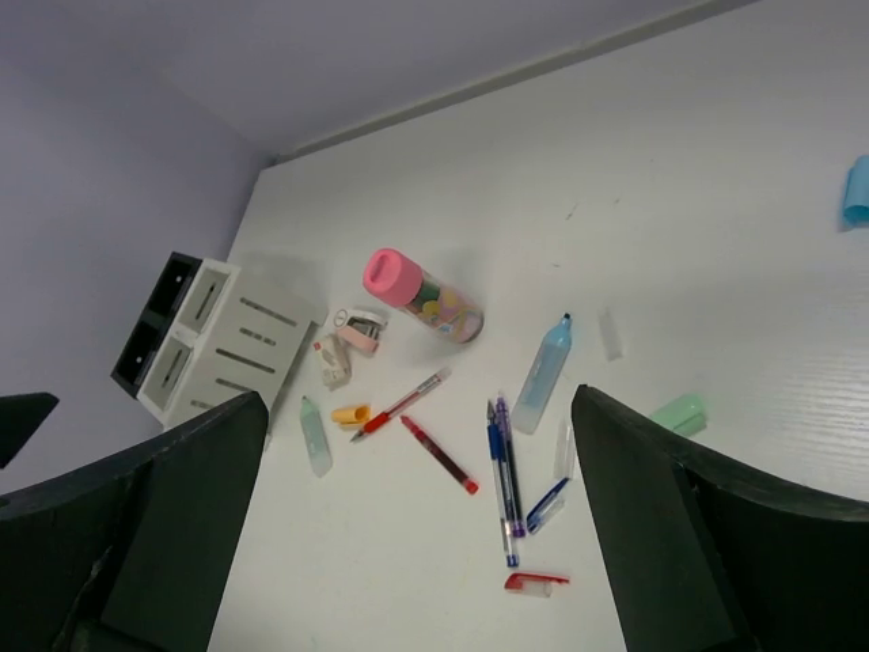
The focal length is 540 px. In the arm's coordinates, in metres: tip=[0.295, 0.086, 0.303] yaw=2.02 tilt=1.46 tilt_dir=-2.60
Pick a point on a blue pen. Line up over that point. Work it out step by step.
Blue pen: at (496, 448)
Going straight down, the gripper lands at: (697, 542)
Gap right in the image ≈ -0.136 m
Gap up in the image ≈ 0.089 m
Image right, in the arm's axes = (cos(yaw), sin(yaw)) = (cos(2.02), sin(2.02)) = (-0.434, 0.901)
Image up, in the arm's axes = (-sin(yaw), cos(yaw)) = (-0.901, -0.434)
Move = gap right × image right + gap up × image up = -0.136 × (-0.434, 0.901) + 0.089 × (-0.901, -0.434) = (-0.021, -0.161) m
New position = tip + move = (0.295, 0.086) + (-0.021, -0.161) = (0.274, -0.075) m
Distance to move = √((-0.021)² + (-0.161)²) = 0.162 m
Lined up before the move (within 0.02 m)? 0.162 ≥ 0.02, so no
